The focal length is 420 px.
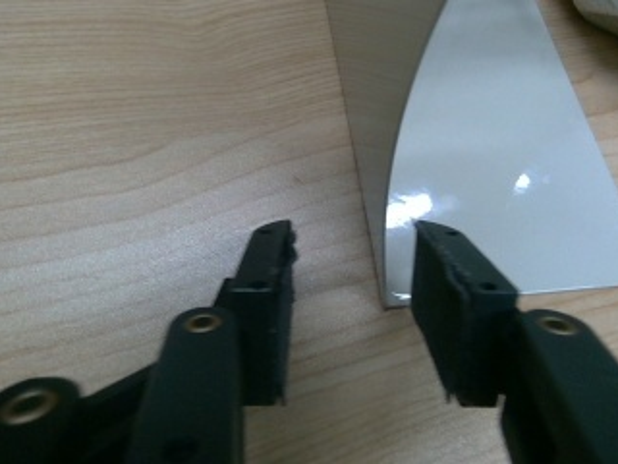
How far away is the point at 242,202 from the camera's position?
0.121 m

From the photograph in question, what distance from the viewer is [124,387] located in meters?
0.064

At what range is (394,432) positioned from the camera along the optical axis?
0.101 m

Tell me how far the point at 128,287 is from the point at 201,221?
0.026 meters

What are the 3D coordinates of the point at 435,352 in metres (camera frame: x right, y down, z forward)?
(0.025, 0.024, 0.082)

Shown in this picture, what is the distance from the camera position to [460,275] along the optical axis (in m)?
0.074

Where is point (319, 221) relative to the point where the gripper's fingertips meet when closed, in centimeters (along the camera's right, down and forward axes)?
(-0.8, -1.1, 0.8)

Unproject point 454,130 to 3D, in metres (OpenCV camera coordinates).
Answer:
(0.049, -0.034, 0.140)

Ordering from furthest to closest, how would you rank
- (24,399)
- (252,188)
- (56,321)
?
(252,188) → (56,321) → (24,399)

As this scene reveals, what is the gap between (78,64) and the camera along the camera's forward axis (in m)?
0.135

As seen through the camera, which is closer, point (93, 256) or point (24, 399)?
point (24, 399)

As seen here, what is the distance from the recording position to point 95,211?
0.378 ft

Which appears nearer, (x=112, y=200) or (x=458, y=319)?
(x=458, y=319)

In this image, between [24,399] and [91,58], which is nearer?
[24,399]

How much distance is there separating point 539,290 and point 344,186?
0.210 ft

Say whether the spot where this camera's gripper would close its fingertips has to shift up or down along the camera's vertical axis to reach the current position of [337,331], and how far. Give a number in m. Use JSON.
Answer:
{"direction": "down", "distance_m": 0.018}

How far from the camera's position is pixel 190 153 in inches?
4.95

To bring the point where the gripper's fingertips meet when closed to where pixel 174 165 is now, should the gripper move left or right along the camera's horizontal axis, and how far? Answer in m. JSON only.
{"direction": "left", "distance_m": 0.050}

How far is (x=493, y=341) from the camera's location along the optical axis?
0.070 metres

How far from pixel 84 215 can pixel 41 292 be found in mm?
23

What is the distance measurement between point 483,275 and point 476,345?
12 millimetres

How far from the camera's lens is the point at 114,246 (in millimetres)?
112

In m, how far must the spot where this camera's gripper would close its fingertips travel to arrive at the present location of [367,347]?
0.023

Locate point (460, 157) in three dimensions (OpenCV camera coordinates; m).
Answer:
(0.049, -0.024, 0.136)

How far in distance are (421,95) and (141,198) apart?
9.8 cm

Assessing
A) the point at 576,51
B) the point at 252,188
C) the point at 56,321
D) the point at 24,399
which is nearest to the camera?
the point at 24,399

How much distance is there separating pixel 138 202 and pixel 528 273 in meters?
0.114
